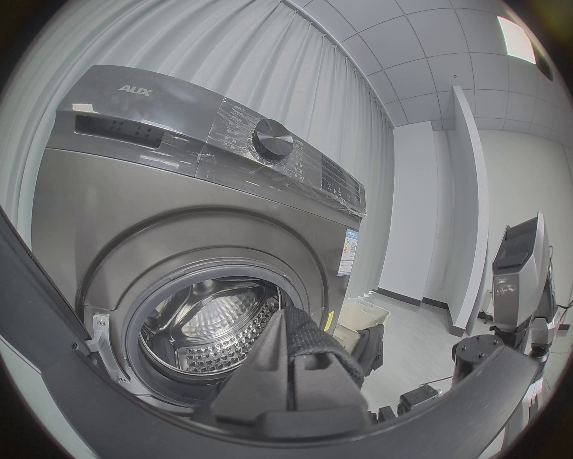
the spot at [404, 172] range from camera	2.049 meters
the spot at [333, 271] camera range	0.329 meters
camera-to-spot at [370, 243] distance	1.707 meters
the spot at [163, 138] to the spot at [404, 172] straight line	2.922 meters
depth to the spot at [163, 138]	0.124 meters
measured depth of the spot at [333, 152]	1.135 meters
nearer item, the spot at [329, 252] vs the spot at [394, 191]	The spot at [329, 252]
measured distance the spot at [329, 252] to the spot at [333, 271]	0.051 meters
